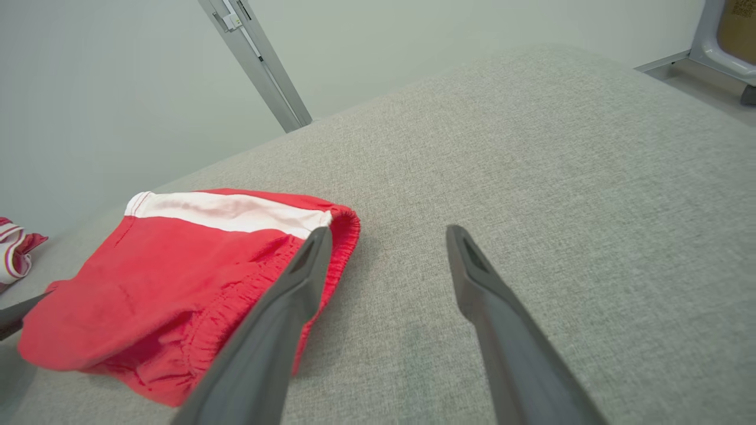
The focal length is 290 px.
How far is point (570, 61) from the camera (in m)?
0.274
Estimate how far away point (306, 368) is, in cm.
15.2
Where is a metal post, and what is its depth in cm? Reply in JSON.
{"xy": [260, 64], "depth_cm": 55.2}
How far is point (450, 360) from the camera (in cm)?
13.4
